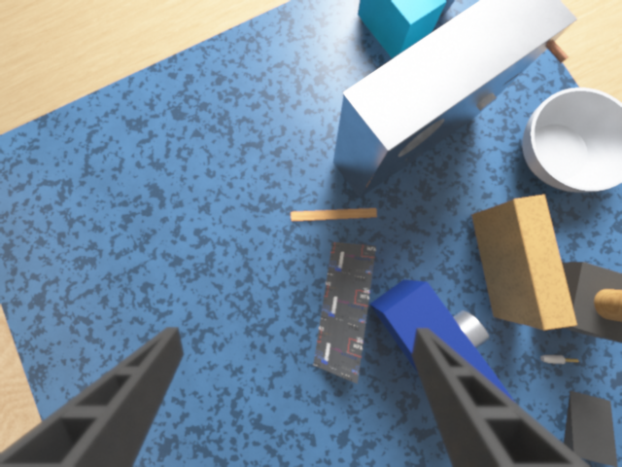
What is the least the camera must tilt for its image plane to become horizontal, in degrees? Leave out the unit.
7

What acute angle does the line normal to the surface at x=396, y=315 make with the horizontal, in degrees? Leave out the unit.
90

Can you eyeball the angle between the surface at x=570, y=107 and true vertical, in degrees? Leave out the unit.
33

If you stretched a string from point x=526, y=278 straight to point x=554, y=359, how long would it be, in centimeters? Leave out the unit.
13

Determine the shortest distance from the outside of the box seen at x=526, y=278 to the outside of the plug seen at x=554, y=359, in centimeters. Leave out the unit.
5

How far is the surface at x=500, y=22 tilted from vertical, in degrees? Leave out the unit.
90

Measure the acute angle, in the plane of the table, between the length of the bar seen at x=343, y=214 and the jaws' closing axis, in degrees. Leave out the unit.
3

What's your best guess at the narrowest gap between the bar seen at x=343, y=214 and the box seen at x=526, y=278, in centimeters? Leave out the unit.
12

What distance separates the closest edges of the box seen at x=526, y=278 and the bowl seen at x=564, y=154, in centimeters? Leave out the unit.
5

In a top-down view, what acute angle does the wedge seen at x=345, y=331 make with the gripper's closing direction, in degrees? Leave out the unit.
81

